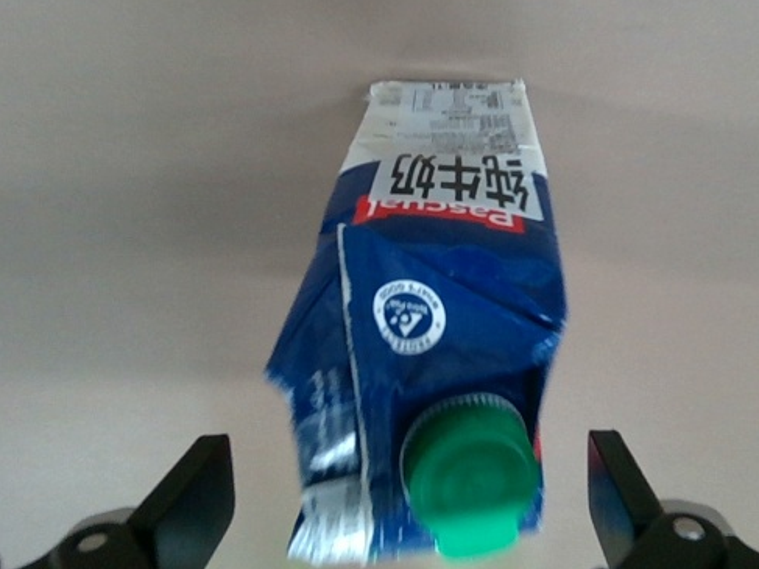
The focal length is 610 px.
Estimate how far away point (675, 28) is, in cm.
27.8
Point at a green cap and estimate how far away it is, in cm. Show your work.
Location: (469, 462)
Edges: (447, 403), (496, 551)
Apparent size = sqrt((496 - 447)**2 + (551 - 403)**2) = 156 px
Actual size ~ 3.4 cm
Depth = focal length * actual size / apparent size = 610 * 3.4 / 156 = 13.3 cm
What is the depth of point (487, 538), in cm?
12.9
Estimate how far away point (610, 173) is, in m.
0.312
